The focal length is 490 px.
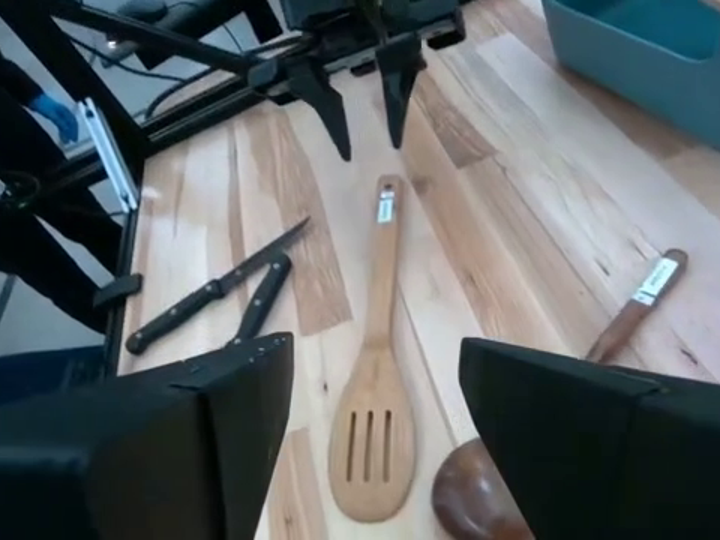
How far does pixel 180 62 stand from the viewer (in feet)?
2.675

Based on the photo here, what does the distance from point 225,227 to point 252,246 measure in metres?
0.056

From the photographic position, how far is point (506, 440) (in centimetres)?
9.1

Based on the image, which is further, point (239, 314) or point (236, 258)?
point (236, 258)

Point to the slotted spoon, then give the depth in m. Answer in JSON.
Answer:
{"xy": [372, 374], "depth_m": 0.353}

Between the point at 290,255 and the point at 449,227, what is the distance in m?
0.150

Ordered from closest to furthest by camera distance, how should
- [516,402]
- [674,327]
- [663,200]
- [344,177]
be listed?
[516,402], [674,327], [663,200], [344,177]

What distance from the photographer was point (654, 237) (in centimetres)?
34.9

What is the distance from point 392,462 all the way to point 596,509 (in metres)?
0.257

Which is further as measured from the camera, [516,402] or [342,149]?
[342,149]

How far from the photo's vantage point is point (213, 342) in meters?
0.426

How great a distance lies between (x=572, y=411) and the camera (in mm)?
73

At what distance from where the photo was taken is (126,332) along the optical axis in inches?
18.61

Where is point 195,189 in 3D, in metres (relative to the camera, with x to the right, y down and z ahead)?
(-0.202, -0.099, 0.589)

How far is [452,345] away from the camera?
0.349 metres

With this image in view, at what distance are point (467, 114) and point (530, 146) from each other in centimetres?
8.6

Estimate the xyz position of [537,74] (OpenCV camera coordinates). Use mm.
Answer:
(179, -198, 499)

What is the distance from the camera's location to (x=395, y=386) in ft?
1.123
